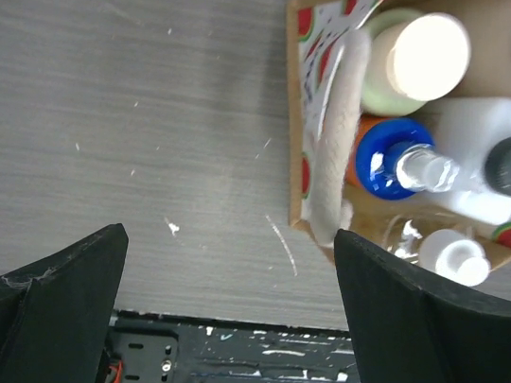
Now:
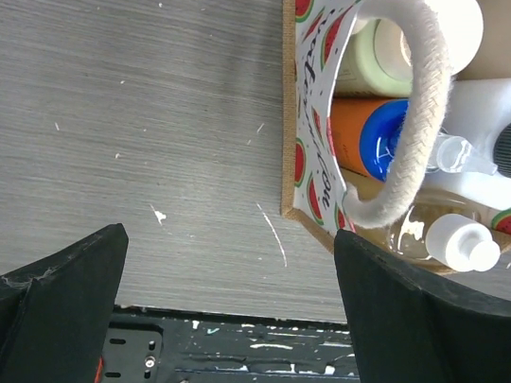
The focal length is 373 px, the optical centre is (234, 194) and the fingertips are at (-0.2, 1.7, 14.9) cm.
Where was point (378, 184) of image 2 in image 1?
[374, 199]
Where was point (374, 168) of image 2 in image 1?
[370, 185]
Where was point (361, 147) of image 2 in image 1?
[357, 164]
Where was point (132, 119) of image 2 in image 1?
[145, 138]
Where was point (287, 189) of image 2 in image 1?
[294, 201]
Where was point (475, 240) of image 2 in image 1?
[465, 256]
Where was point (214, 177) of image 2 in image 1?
[224, 191]
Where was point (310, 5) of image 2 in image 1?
[311, 26]
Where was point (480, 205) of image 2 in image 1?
[475, 220]
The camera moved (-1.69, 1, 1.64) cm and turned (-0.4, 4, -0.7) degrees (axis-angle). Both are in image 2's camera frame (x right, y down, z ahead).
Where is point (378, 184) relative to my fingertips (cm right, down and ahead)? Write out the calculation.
In image 1: (374, 199)
Lens distortion: small
With the camera's turn undone = (374, 199) rotated by (0.4, -4, 0.7) degrees = (345, 198)
Parallax in x = 345 - 378 = -33 px
Pixels from centre = 345 - 234 = 111 px
Depth = (focal length × move right - pixels from centre × move ahead) / parallax = (373 × (-1.69) - 111 × 1.64) / (-33) = (-630.37 - 182.04) / (-33) = -812.41 / (-33) = 24.6 cm
Right of the camera = (x - centre x) × depth / focal length = (378 - 234) × 24.6 / 373 = 9.5 cm
Down from the camera = (y - centre y) × depth / focal length = (184 - 194) × 24.6 / 373 = -0.7 cm
From the fingertips = (right, down, depth) - fingertips = (9.5, -0.7, 24.6) - (-0.2, 1.7, 14.9) = (9.7, -2.4, 9.7) cm
If I closed now, would that point be between the fingertips? no
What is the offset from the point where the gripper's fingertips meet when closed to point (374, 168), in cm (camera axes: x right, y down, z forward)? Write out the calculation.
In image 1: (370, 185)
Lens distortion: small
With the camera's turn undone = (370, 185) rotated by (0.4, -4, 0.7) degrees = (341, 184)
Parallax in x = 341 - 374 = -33 px
Pixels from centre = 341 - 234 = 107 px
Depth = (focal length × move right - pixels from centre × move ahead) / parallax = (373 × (-1.69) - 107 × 1.64) / (-33) = (-630.37 - 175.48) / (-33) = -805.85 / (-33) = 24.4 cm
Right of the camera = (x - centre x) × depth / focal length = (374 - 234) × 24.4 / 373 = 9.2 cm
Down from the camera = (y - centre y) × depth / focal length = (168 - 194) × 24.4 / 373 = -1.7 cm
From the fingertips = (right, down, depth) - fingertips = (9.2, -1.7, 24.4) - (-0.2, 1.7, 14.9) = (9.4, -3.4, 9.5) cm
If I closed now, would that point be between the fingertips? no
